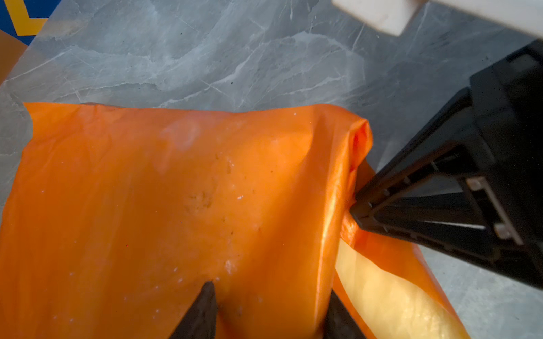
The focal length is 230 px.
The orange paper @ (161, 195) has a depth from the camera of 10.7 centimeters.
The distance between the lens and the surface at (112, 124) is 12.1 centimeters.
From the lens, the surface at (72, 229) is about 11.5 centimeters away.
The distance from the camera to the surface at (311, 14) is 19.8 centimeters.
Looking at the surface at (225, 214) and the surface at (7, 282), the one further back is the surface at (7, 282).
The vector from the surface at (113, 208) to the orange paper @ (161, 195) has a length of 2.7 centimeters.
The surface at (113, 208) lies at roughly 11.1 centimeters from the camera.
